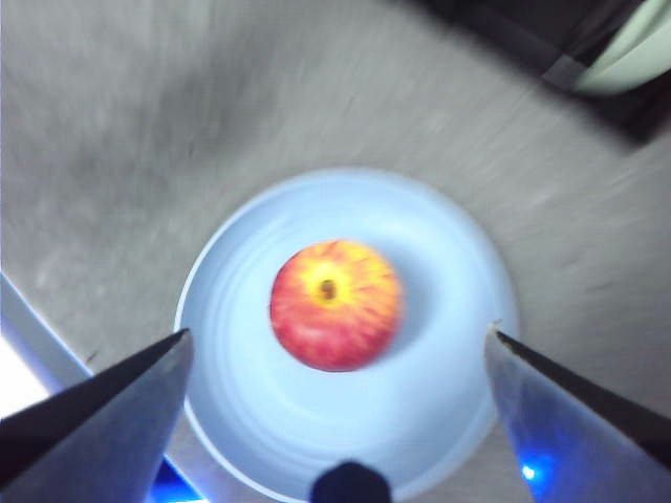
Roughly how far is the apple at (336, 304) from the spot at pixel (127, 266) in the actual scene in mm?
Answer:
~175 millimeters
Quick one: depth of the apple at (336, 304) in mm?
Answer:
~239 millimeters
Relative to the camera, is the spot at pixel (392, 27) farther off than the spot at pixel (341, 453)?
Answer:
Yes
